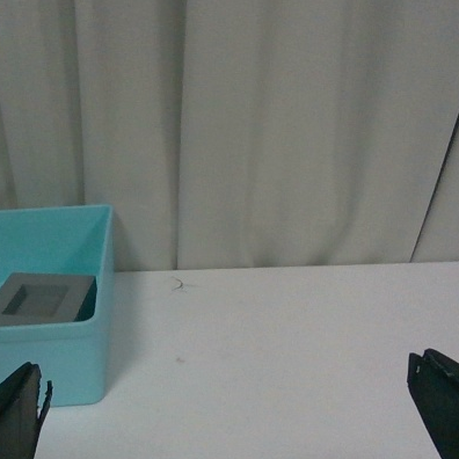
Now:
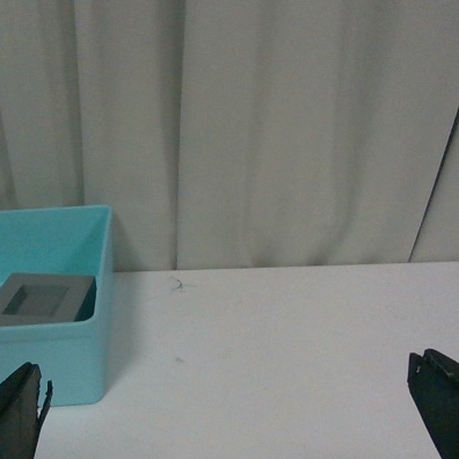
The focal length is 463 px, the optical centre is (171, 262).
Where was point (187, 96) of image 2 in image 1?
[188, 96]
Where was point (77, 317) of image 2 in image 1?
[77, 317]
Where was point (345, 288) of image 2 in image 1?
[347, 288]
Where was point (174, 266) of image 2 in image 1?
[175, 265]
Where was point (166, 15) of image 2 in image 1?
[167, 14]
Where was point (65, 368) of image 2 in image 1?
[65, 368]
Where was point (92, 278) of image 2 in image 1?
[92, 278]
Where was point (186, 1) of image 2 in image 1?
[187, 0]
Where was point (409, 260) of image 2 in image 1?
[411, 260]
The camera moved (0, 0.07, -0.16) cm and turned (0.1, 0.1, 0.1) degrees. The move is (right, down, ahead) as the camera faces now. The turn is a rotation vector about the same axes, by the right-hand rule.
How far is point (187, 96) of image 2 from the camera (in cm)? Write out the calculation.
Match in image 1: (188, 96)
Lens distortion: small
With the camera's turn undone = (188, 96) rotated by (-0.1, -0.1, -0.1) degrees = (187, 97)
Disparity in y = 97 - 96 = 1 px, too small to triangulate
Depth: about 49.2 cm
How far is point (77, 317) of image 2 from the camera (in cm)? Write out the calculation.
Match in image 1: (77, 317)
Lens distortion: small
With the camera's turn undone = (77, 317) rotated by (-0.1, -0.1, -0.1) degrees = (76, 318)
Disparity in x = 76 - 77 = -1 px, too small to triangulate
Depth: about 41.6 cm
